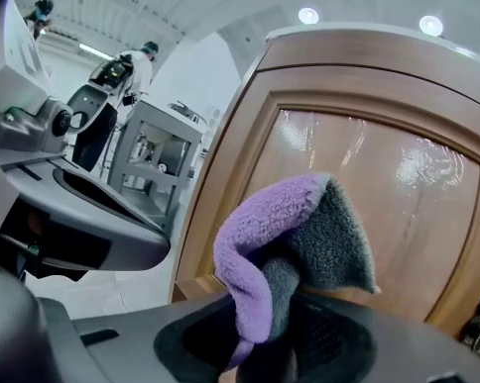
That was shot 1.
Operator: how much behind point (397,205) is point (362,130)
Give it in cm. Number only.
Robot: 2.3
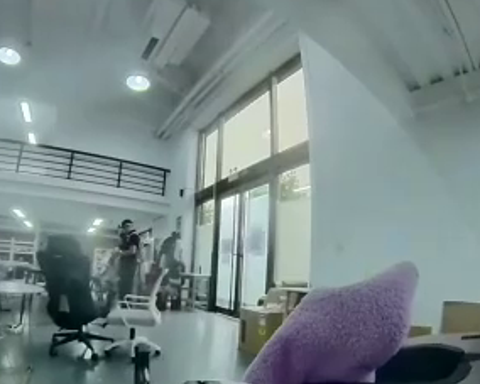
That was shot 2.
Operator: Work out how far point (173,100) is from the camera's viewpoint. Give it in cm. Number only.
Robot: 557.3
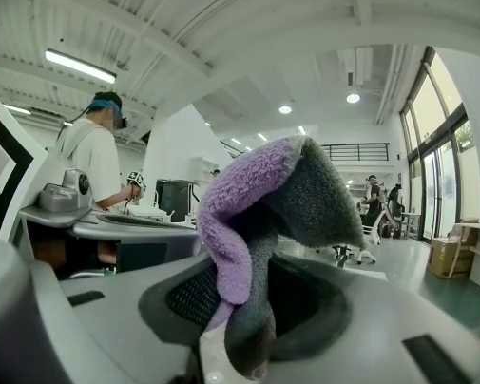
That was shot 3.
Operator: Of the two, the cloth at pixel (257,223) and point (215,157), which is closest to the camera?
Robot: cloth at pixel (257,223)
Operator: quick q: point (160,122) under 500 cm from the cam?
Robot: yep
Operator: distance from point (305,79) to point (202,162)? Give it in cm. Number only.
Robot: 411.8
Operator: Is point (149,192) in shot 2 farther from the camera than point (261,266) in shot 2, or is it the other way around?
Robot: point (149,192) in shot 2
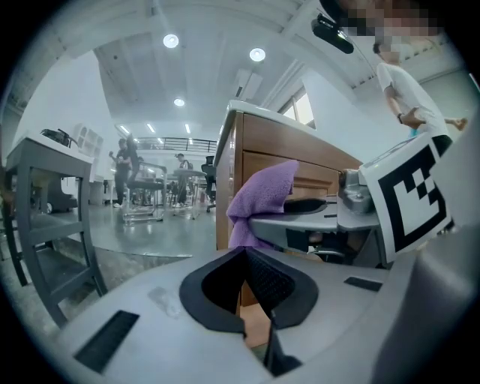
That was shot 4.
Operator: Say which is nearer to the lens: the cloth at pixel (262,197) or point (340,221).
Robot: point (340,221)
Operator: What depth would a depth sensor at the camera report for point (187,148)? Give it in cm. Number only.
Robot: 522.4
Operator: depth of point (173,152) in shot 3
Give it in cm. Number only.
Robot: 331.2
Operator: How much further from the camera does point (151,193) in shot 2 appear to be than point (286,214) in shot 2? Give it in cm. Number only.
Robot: 188.0
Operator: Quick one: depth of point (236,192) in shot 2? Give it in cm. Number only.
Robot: 471.8
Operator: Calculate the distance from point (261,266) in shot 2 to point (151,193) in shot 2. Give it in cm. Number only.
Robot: 314.7
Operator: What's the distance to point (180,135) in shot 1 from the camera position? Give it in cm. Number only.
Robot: 80.6
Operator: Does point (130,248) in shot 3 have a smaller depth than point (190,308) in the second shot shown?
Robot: yep
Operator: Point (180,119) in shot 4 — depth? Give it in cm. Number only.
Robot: 466.9
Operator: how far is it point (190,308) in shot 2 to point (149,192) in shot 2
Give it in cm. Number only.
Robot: 277.4
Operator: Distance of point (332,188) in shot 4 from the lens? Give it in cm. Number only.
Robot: 24.3
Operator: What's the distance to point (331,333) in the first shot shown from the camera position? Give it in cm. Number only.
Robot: 3.9
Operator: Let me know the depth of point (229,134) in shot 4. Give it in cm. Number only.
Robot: 22.9
